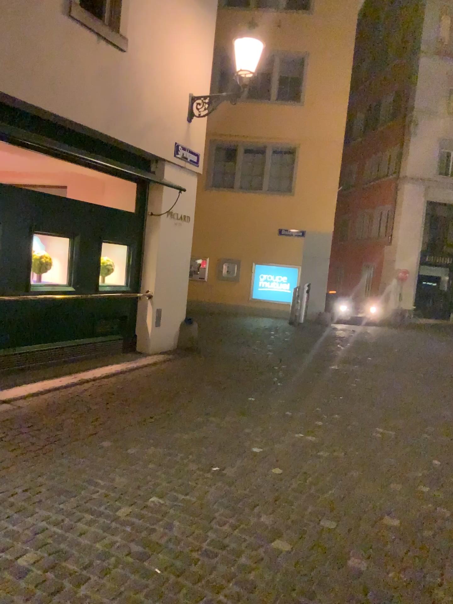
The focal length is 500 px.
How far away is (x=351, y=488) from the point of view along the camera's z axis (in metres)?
3.56

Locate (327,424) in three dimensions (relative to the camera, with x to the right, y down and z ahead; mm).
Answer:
(989, 1250, 4848)

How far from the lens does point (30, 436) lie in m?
4.13

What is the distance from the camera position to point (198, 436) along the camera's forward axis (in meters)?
4.39

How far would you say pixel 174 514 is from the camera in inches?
118

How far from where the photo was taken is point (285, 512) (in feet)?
10.3

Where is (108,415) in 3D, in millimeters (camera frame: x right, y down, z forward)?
(-1128, 1155, 4832)

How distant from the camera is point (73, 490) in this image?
10.6 ft

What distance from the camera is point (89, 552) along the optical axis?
2.56m

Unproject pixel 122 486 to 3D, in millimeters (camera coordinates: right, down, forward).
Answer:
(-683, 1265, 3330)

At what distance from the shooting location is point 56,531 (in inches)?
108

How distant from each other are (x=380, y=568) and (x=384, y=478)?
119 centimetres

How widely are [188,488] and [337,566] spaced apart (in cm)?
111

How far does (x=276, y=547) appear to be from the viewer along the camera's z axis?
274cm
